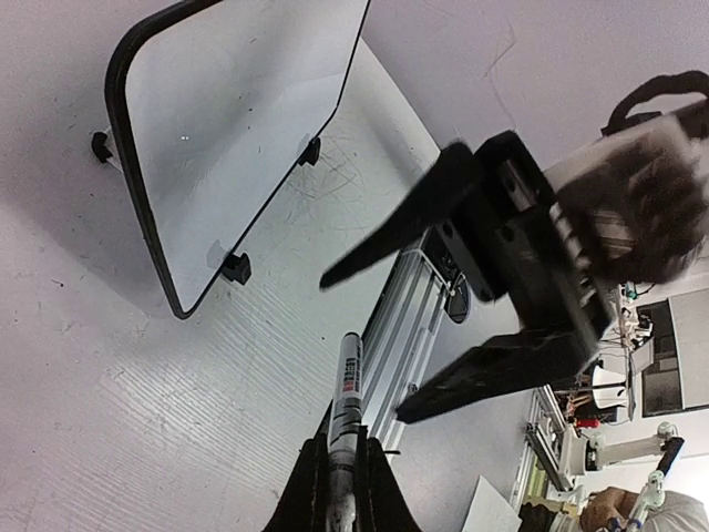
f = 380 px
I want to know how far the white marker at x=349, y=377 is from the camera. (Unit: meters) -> Approximately 0.143m
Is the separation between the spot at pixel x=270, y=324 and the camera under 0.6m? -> Yep
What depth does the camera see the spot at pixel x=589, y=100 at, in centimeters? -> Approximately 51.0cm
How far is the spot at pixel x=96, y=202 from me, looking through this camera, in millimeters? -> Approximately 240mm
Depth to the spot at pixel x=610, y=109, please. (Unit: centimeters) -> Approximately 50.2cm
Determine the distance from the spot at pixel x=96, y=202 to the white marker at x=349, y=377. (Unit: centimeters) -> Approximately 23.0cm
